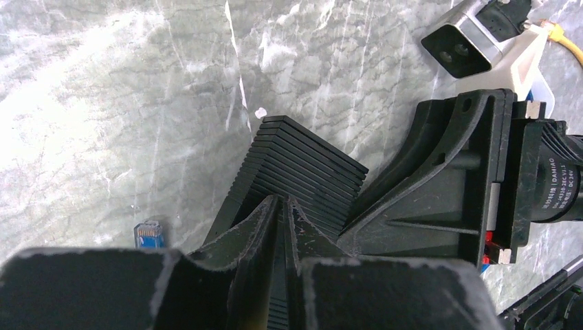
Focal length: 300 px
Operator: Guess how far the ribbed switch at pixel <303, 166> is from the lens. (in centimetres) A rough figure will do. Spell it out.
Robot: sixteen centimetres
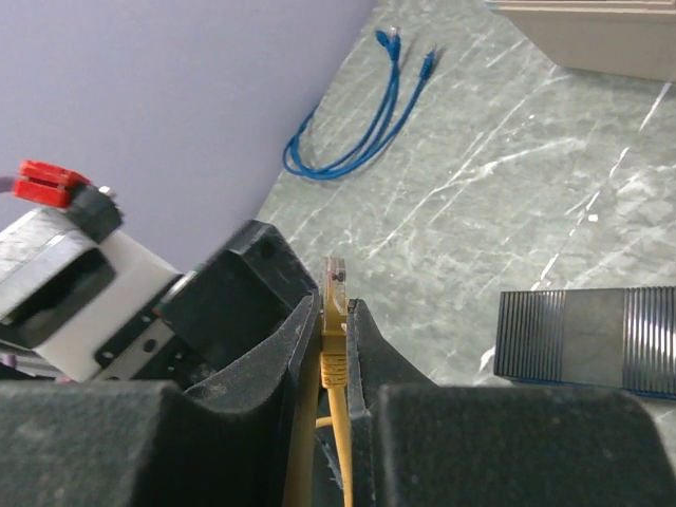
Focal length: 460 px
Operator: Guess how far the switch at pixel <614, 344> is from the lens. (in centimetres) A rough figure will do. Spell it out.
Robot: twenty-eight centimetres
